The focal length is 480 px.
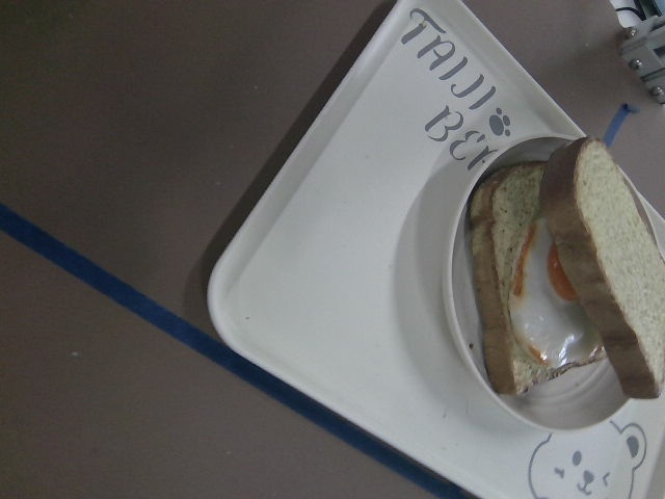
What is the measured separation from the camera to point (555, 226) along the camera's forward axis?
0.924 feet

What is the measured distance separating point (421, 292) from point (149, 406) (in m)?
0.166

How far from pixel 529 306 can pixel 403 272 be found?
0.260ft

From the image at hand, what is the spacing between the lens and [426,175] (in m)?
0.308

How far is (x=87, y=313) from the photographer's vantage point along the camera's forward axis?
225 millimetres

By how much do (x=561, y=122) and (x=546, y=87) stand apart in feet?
0.093

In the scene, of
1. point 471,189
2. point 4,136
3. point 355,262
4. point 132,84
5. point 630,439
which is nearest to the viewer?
point 4,136

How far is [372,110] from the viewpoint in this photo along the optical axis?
0.294m

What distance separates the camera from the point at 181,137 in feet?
0.812

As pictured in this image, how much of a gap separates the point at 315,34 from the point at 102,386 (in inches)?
8.69

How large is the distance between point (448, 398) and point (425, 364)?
0.028 m

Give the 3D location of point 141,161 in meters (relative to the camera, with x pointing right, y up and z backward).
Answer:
(-0.095, 0.045, -0.239)

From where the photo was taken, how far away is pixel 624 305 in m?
0.276

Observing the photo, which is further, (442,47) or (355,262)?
(442,47)

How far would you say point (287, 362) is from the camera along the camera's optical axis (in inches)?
10.21

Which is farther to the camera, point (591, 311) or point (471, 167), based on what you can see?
point (471, 167)

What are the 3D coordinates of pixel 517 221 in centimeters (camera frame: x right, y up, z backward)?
(11.5, 1.9, -30.1)

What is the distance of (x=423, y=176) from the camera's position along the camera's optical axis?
0.306 m

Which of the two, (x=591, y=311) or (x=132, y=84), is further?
(x=591, y=311)

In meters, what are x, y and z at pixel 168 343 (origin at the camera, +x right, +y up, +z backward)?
(-0.081, -0.045, -0.239)

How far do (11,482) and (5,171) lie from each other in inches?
5.39

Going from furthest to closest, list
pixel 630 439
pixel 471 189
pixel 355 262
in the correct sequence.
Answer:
pixel 630 439, pixel 471 189, pixel 355 262

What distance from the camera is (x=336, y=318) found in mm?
274
